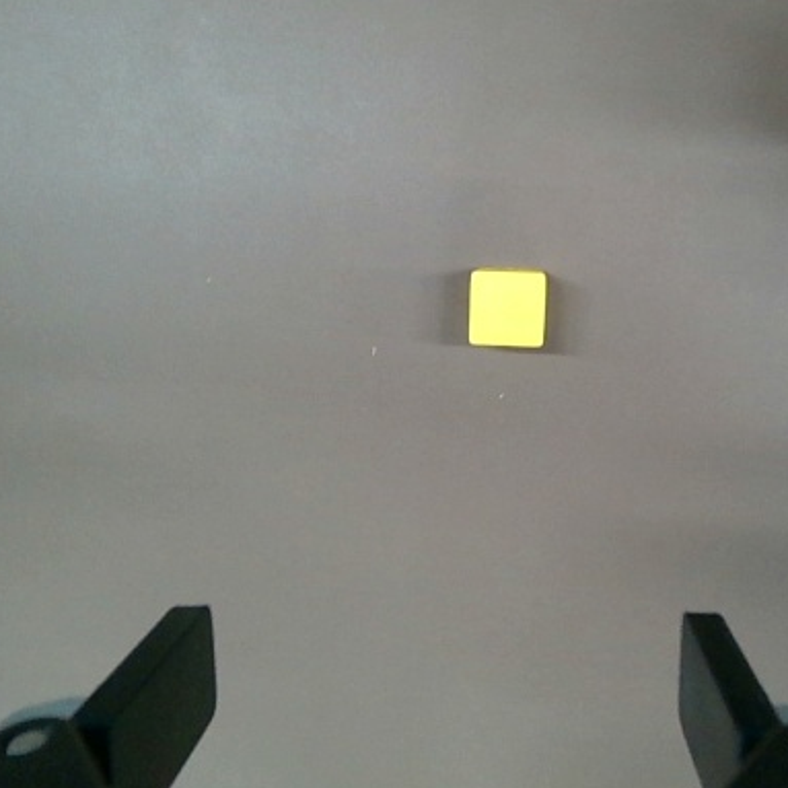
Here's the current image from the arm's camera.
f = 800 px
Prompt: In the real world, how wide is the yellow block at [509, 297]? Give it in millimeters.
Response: 49 mm

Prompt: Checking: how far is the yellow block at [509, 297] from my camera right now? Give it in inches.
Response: 20.7 in

